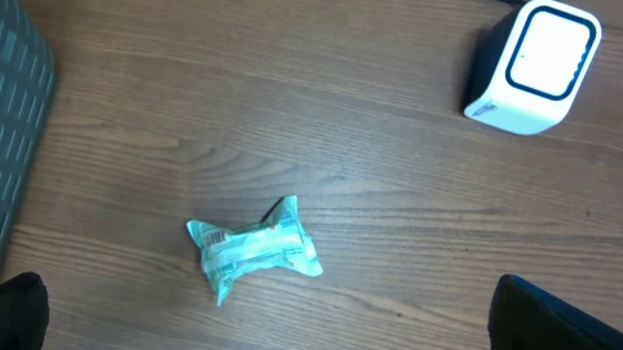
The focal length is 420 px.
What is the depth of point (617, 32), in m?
0.521
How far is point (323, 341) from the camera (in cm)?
43.9
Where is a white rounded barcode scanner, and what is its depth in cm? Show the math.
Location: (533, 62)
Edges: (503, 129), (558, 3)
Apparent size = √((558 - 503)² + (129 - 3)²) = 137 px
True size ≈ 13.8 cm
Distance from the camera = focal length × true size / apparent size = 420 × 13.8 / 137 = 42.3 cm
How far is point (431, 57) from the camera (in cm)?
49.8
